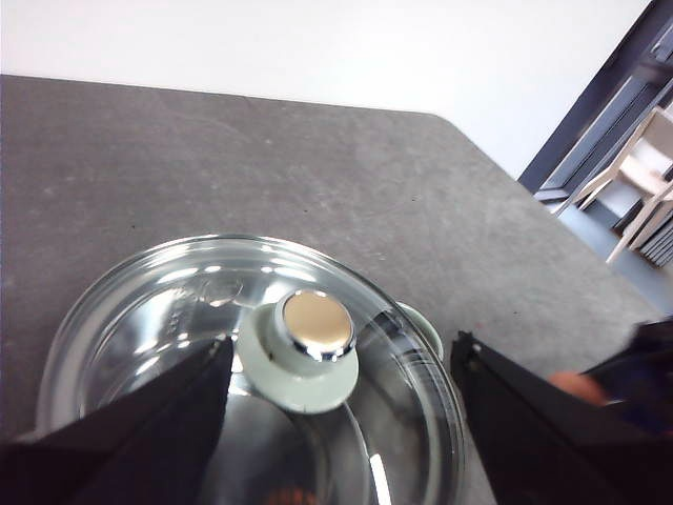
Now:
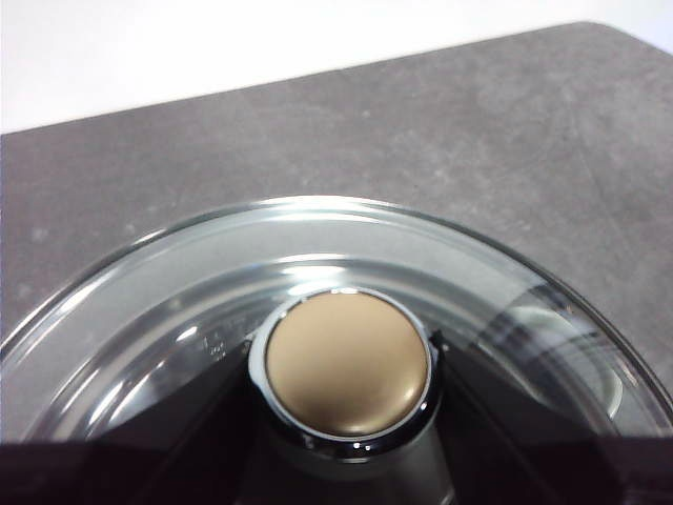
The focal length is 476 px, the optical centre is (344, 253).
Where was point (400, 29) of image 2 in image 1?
[302, 80]
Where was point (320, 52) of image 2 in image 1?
[234, 78]
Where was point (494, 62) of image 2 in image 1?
[370, 128]
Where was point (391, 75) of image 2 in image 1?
[290, 115]
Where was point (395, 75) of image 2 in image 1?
[294, 116]
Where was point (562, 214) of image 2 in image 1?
[406, 253]
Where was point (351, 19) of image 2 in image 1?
[266, 60]
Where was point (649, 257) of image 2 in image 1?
[457, 292]
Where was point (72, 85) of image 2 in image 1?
out of view
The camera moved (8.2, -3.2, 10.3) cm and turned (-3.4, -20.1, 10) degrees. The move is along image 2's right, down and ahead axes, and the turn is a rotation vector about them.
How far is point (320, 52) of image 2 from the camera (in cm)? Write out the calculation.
Same point in image 1: (234, 78)
Lens distortion: small
Without the rotation = (234, 78) rotated by (3.4, 20.1, -10) degrees = (371, 58)
Disparity in x = 371 - 320 = 51 px
Pixels from centre = 371 - 344 = 27 px
Depth = (focal length * move right - pixels from centre * move ahead) / disparity = (476 * 8.2 - 27 * 10.3) / 51 = (3903.2 - 278.1) / 51 = 3625.1 / 51 = 71.1 cm
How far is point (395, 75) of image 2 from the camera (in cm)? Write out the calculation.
Same point in image 1: (294, 116)
Lens distortion: small
Without the rotation = (294, 116) rotated by (3.4, 20.1, -10) degrees = (436, 78)
Disparity in x = 436 - 395 = 41 px
Pixels from centre = 436 - 344 = 92 px
Depth = (focal length * move right - pixels from centre * move ahead) / disparity = (476 * 8.2 - 92 * 10.3) / 41 = (3903.2 - 947.6) / 41 = 2955.6 / 41 = 72.1 cm
